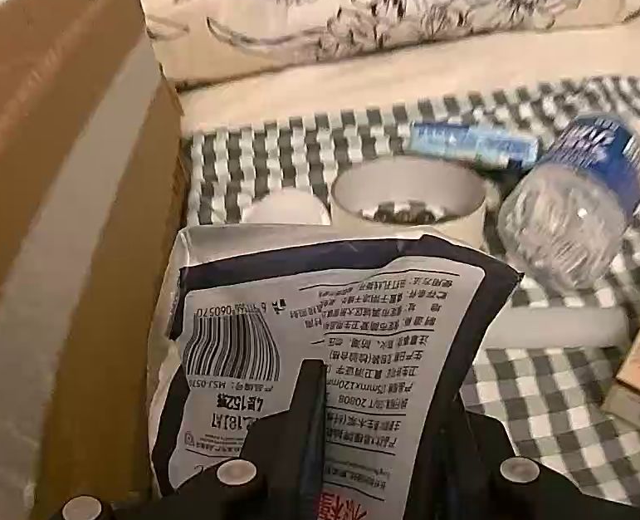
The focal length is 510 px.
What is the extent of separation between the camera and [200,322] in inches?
5.50

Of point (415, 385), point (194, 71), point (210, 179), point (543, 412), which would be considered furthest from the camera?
point (194, 71)

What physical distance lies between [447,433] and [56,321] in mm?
116

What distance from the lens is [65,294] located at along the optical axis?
149 millimetres

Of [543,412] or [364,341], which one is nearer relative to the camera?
[364,341]

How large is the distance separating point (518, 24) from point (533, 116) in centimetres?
15.6

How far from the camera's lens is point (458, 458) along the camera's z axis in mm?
83

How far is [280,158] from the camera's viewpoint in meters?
0.34

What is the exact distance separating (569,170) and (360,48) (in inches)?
9.80

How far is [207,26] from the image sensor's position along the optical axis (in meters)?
0.37

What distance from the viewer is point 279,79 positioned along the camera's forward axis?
41.5cm

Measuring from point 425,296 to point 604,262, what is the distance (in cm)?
16.5

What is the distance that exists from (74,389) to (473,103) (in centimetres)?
31.4

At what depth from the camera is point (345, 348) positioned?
0.363 ft

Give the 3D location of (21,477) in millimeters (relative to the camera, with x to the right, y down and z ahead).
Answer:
(-78, 55, 106)

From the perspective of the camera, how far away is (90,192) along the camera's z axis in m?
0.17

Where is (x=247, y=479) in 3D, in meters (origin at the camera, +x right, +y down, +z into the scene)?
(-0.012, 0.036, 0.078)

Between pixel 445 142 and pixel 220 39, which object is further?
pixel 220 39

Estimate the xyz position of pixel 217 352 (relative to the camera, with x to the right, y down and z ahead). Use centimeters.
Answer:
(-2.7, 2.4, 13.2)

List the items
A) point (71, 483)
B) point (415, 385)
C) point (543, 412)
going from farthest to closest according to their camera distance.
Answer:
point (543, 412) > point (71, 483) > point (415, 385)

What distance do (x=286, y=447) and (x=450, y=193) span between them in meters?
0.22

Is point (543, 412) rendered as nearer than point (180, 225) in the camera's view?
Yes

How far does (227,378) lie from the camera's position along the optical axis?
0.13 m
